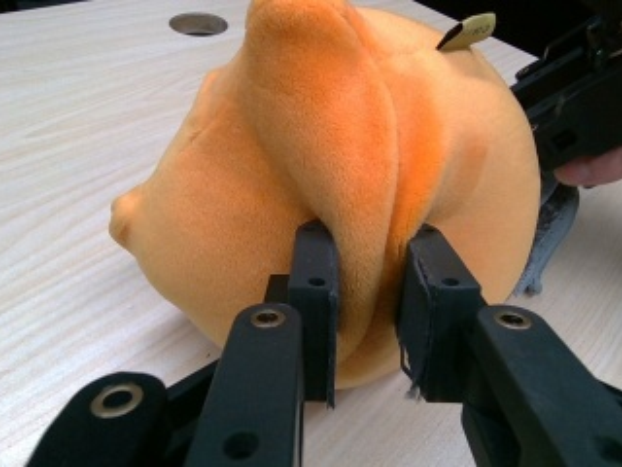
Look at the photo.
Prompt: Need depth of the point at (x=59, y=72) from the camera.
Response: ~11.6 in

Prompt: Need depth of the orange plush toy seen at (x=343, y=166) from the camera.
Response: ~3.5 in

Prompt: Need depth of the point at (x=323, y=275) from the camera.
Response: ~3.2 in

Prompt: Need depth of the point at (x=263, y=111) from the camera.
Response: ~3.6 in

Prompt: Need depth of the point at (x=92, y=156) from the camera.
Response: ~9.5 in

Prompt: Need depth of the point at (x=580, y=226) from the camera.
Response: ~9.6 in

